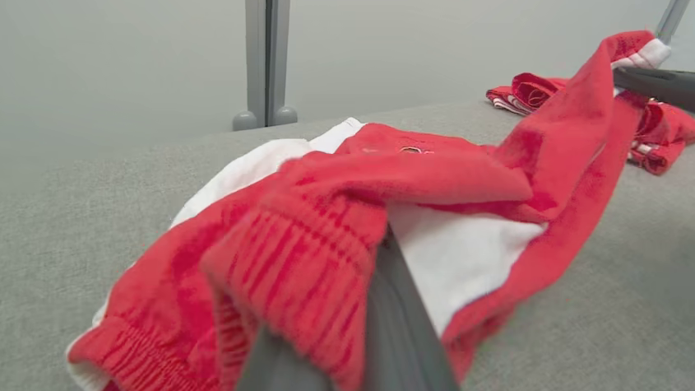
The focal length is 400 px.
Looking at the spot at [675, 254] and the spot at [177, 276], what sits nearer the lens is the spot at [177, 276].
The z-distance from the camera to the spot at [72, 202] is 10.0 inches.
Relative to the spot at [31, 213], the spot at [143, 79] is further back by 11.9 inches.
